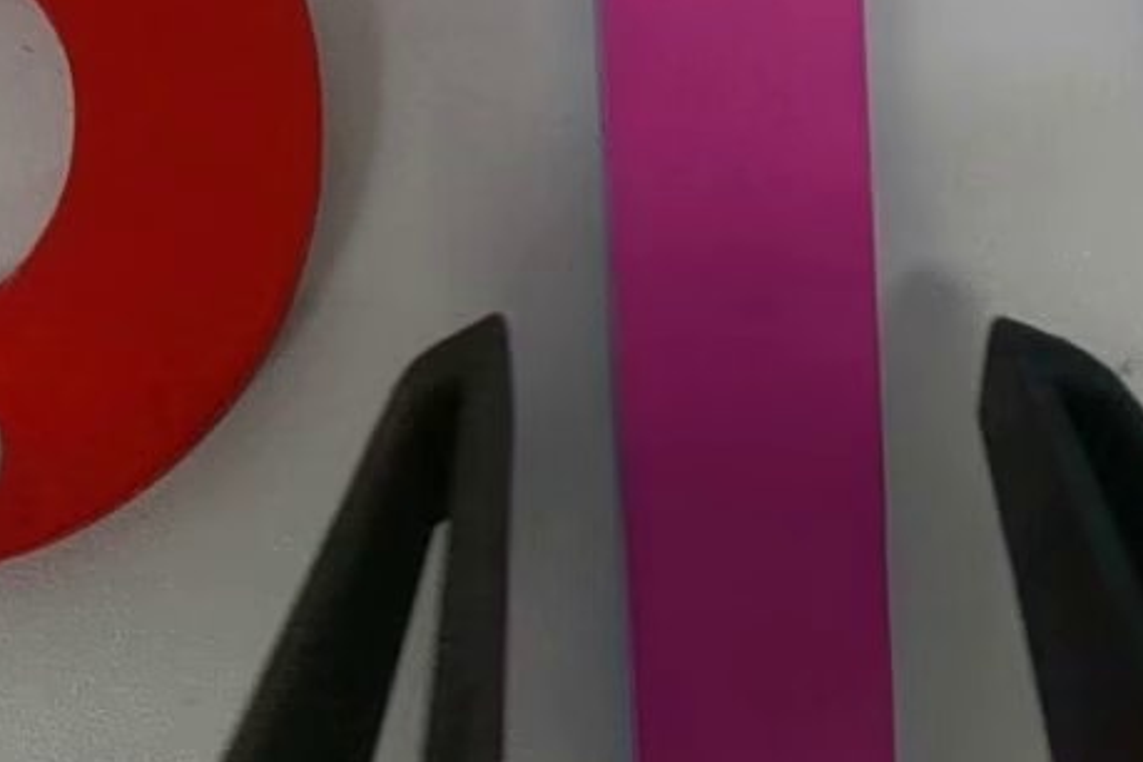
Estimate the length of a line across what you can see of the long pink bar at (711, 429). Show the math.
True size ≈ 2.0 cm
Endpoints: (616, 434), (882, 422)
Apparent size = √((882 - 616)² + (434 - 422)²) = 266 px
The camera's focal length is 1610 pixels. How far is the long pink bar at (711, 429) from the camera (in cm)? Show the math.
Distance = focal length × true size / apparent size = 1610 × 2.0 / 266 = 12.1 cm
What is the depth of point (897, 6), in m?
0.133
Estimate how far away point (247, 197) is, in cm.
11.9
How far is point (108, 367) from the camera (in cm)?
11.8
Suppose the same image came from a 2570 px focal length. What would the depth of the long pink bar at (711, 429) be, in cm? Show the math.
Distance = focal length × true size / apparent size = 2570 × 2.0 / 266 = 19.3 cm
